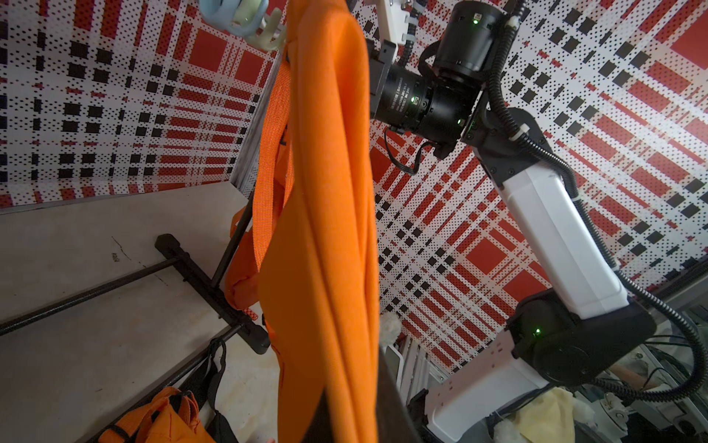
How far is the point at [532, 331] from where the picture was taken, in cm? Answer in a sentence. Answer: In camera coordinates, the point at [532, 331] has a depth of 31.0 centimeters.
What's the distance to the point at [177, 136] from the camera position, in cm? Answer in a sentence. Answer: The estimated depth of the point at [177, 136] from the camera is 61.3 centimeters.
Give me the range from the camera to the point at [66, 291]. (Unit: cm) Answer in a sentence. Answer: The range from the camera to the point at [66, 291] is 38.5 centimeters.
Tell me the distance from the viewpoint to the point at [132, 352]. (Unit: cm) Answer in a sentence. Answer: Relative to the camera, the point at [132, 352] sits at a depth of 37.7 centimeters.
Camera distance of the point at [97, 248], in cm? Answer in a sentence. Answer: Looking through the camera, the point at [97, 248] is about 45.3 centimeters away.
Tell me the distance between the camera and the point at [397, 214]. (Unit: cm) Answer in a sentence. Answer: Judging by eye, the point at [397, 214] is 69.0 centimeters from the camera.
